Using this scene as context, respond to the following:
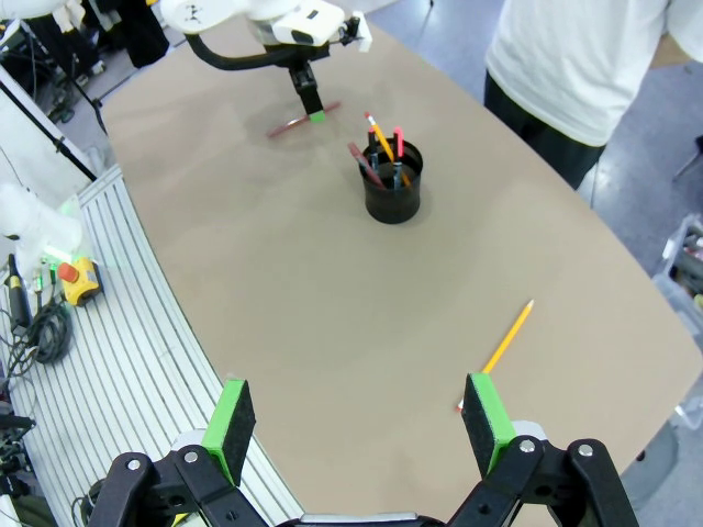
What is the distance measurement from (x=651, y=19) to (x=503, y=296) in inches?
20.21

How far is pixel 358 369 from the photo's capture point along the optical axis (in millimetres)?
518

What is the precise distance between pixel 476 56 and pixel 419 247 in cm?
189.3

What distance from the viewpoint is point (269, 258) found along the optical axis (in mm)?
586

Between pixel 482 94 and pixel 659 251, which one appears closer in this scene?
pixel 659 251

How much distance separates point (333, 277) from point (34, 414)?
78.8 centimetres

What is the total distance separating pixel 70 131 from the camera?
2.085 m

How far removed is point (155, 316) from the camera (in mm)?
723

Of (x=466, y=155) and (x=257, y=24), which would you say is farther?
(x=466, y=155)

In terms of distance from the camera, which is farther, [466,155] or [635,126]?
[635,126]

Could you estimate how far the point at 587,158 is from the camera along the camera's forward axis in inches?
29.52

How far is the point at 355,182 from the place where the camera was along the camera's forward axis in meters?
0.611

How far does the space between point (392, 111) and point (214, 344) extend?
1.570ft

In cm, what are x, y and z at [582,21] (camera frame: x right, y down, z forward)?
(37.8, -41.3, 48.1)

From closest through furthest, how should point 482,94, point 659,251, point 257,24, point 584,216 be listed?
1. point 257,24
2. point 584,216
3. point 659,251
4. point 482,94

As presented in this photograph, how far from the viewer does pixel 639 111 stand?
5.545ft

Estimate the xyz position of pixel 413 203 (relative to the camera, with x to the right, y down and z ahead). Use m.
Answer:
(0.085, -0.097, 0.543)

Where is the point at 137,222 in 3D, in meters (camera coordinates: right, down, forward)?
(-0.478, -0.115, 0.801)

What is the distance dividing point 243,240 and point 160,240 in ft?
0.508

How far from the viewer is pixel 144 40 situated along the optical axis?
1511 mm

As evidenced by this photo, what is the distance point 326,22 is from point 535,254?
0.431 m

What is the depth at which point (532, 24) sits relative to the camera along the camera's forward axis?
1.869 ft

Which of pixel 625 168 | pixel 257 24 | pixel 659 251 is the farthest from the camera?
pixel 625 168
